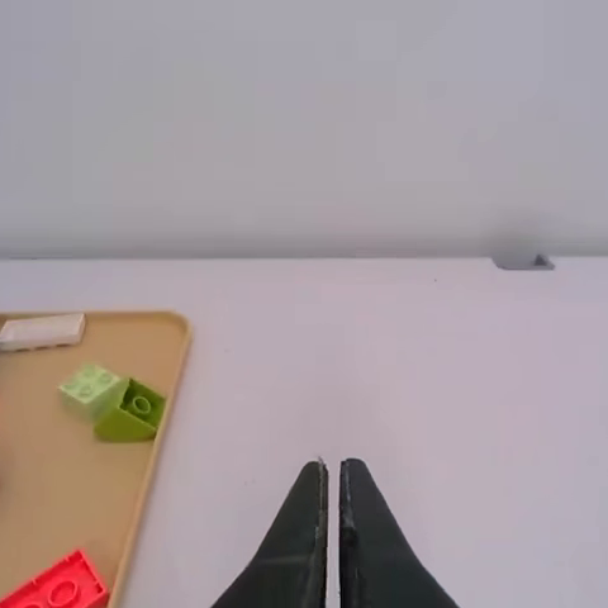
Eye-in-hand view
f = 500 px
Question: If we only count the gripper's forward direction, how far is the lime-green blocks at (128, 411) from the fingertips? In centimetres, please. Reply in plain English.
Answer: The along-axis distance from the fingertips to the lime-green blocks at (128, 411) works out to 19.6 cm.

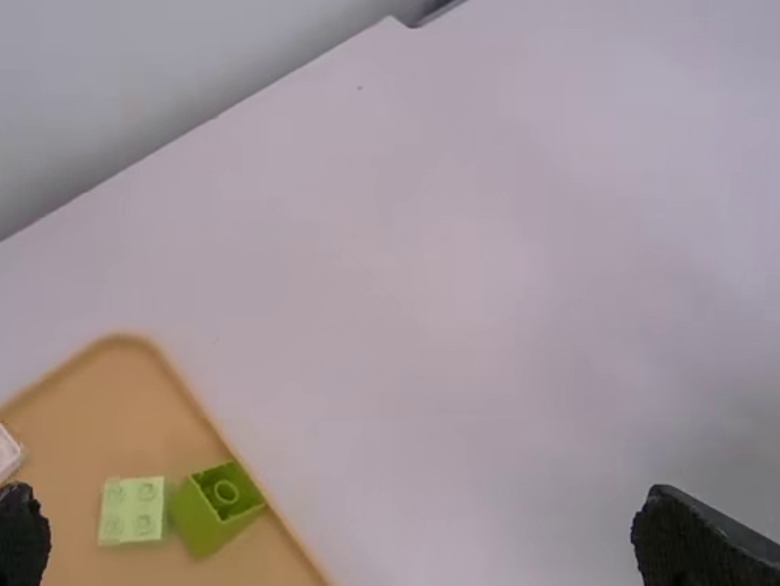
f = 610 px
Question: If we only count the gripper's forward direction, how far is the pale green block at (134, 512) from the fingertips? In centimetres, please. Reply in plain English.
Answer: The along-axis distance from the fingertips to the pale green block at (134, 512) works out to 16.2 cm.

